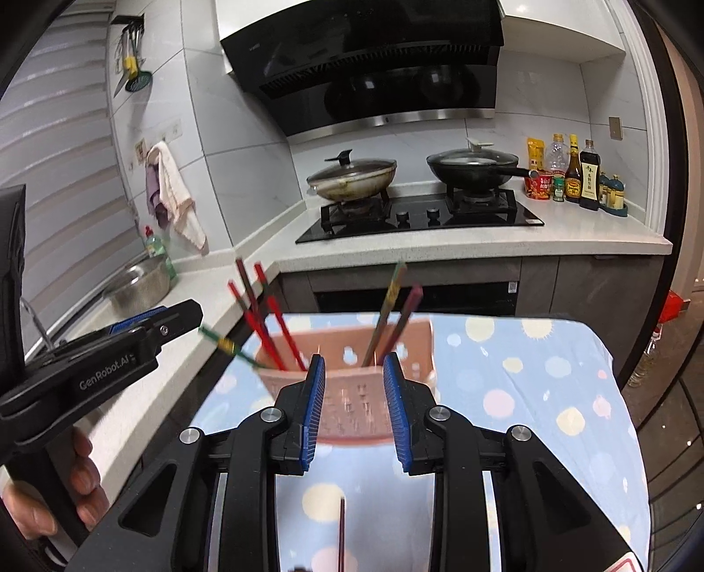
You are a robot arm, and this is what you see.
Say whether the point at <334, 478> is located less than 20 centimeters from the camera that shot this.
No
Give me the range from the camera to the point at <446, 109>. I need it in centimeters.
Looks like 83.5 centimeters.
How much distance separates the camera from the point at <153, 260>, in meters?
Approximately 0.762 meters.
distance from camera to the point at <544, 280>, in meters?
I'd estimate 0.617 meters.
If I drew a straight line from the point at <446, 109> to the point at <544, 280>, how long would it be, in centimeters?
It comes to 73.4 centimeters.
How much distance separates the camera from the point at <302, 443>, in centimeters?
The depth is 7.1 centimeters.
